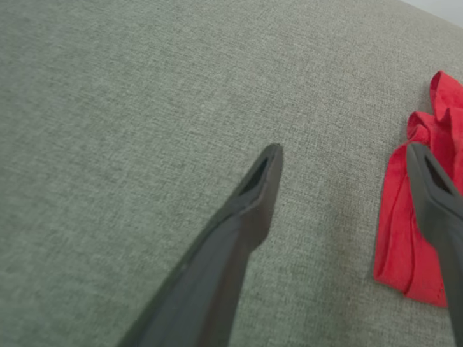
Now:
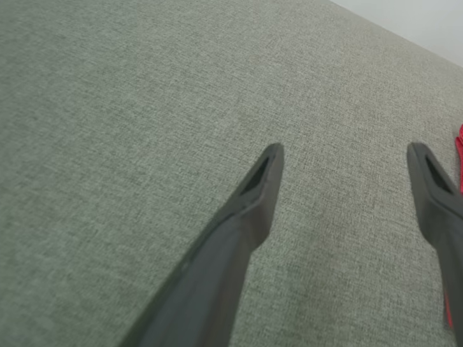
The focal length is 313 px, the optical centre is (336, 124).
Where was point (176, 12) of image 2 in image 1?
out of view
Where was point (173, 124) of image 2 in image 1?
[153, 110]
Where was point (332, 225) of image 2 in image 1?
[341, 216]
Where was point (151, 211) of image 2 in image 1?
[129, 213]
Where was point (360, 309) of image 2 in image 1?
[378, 312]
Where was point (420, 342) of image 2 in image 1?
[448, 345]
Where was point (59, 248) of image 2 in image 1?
[24, 262]
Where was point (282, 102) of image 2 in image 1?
[278, 78]
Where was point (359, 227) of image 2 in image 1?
[372, 216]
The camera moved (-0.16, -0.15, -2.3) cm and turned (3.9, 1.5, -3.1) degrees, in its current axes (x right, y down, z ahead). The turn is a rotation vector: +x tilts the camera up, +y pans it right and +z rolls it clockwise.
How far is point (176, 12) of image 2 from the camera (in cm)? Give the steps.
Same point in image 1: out of view, so can't triangulate
Depth ≈ 23.1 cm
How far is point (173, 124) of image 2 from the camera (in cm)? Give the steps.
Same point in image 1: (153, 110)
Lens distortion: small
Corrected for the turn = (153, 110) rotated by (-3.9, -1.5, 3.1) degrees = (143, 121)
Parallax in x = 143 − 173 = -30 px
Pixels from centre = 143 − 336 = -193 px
Depth = (focal length × move right − pixels from centre × move ahead) ÷ parallax = (313 × (-0.16) − (-193) × (-2.3)) ÷ (-30) = (-50.08 − 443.9) ÷ (-30) = -493.98 ÷ (-30) = 16.5 cm
